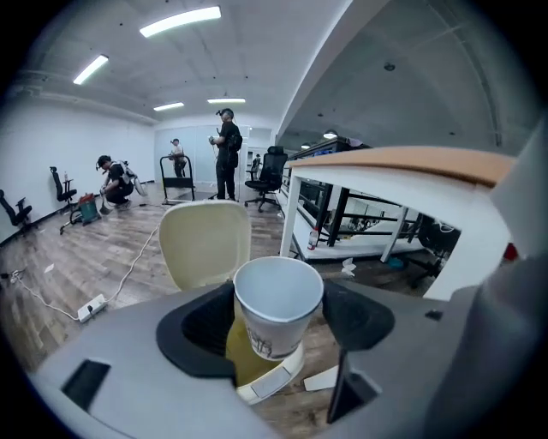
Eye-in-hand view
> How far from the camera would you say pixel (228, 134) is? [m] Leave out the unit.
1.761
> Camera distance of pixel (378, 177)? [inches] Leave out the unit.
6.9
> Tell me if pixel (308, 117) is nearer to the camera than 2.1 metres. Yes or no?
no
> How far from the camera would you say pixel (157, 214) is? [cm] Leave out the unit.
153.4
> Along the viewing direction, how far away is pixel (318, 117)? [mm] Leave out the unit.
4169
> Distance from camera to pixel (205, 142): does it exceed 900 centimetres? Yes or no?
no
